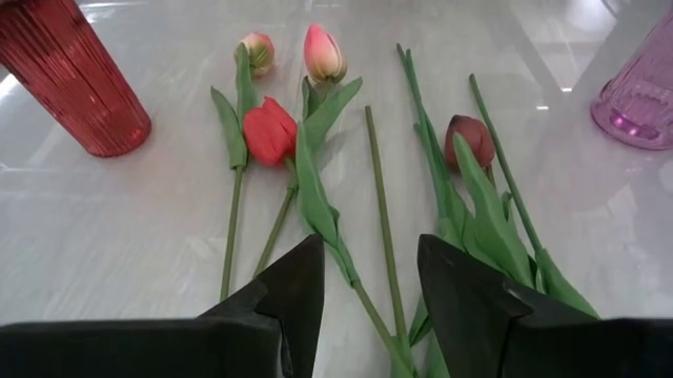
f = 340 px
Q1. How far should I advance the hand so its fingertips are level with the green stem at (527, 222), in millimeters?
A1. Around 99 mm

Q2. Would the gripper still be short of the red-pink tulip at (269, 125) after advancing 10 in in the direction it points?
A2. No

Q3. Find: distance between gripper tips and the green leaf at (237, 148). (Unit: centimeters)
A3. Around 17.1 cm

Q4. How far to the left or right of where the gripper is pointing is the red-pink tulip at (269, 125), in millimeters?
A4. 59 mm left

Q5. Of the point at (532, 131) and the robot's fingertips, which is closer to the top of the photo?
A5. The point at (532, 131)

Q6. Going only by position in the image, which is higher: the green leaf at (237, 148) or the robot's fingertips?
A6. The green leaf at (237, 148)

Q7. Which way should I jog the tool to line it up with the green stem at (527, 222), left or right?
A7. Right

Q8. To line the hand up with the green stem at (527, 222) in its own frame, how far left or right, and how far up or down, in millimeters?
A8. 108 mm right, then 35 mm down

